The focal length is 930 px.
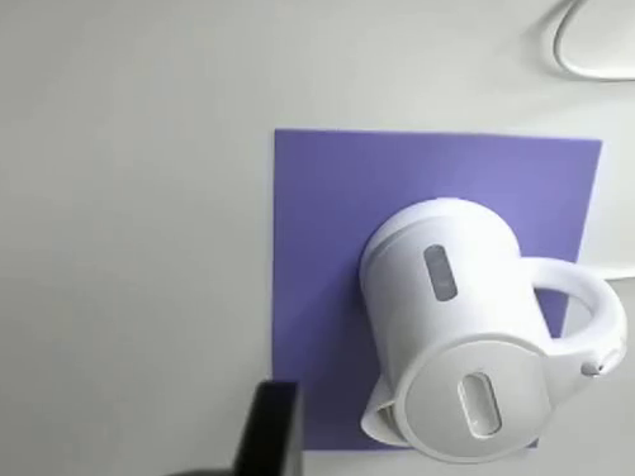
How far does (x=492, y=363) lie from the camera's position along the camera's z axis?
63.3cm

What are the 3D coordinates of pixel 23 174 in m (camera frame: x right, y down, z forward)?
(-0.221, -0.047, 0.728)

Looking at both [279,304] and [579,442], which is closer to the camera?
[279,304]

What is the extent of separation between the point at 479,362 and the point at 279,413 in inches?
19.85

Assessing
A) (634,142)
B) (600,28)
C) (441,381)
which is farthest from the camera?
(634,142)

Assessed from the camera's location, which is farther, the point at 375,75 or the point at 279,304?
the point at 279,304

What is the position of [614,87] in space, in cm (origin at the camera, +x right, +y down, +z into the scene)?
(22.8, -11.5, 71.2)

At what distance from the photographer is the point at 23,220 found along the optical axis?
0.748 metres

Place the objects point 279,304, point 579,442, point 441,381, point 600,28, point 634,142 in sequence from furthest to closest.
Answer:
1. point 579,442
2. point 279,304
3. point 634,142
4. point 600,28
5. point 441,381

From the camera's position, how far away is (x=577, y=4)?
67.2cm

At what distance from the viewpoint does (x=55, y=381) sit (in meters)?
0.827

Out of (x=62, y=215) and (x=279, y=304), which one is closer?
(x=62, y=215)

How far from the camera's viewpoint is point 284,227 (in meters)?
0.760

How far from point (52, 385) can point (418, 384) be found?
0.358 m

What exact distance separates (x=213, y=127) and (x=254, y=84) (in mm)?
46

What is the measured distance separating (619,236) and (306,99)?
29.2cm

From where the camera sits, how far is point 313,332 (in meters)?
0.813

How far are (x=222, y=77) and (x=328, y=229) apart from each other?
0.150 meters

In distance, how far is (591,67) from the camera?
2.304 feet

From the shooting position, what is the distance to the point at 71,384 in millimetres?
829

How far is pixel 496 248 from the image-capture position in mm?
718

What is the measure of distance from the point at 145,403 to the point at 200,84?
0.307 metres

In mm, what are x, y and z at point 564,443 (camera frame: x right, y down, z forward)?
(245, 204, 895)
